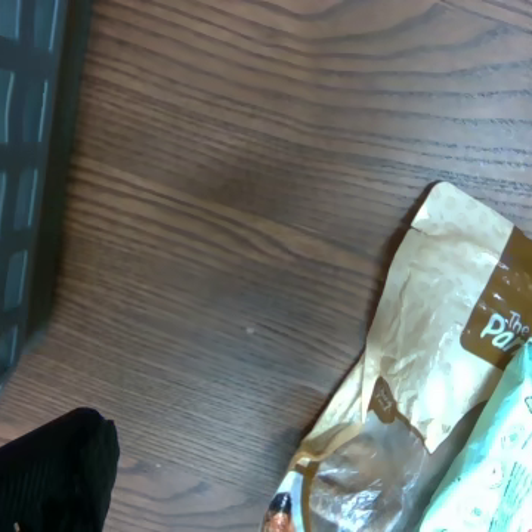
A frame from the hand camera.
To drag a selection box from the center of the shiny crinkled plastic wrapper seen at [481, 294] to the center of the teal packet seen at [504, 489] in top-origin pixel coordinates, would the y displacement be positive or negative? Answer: Positive.
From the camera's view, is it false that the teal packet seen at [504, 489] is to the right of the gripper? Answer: No.
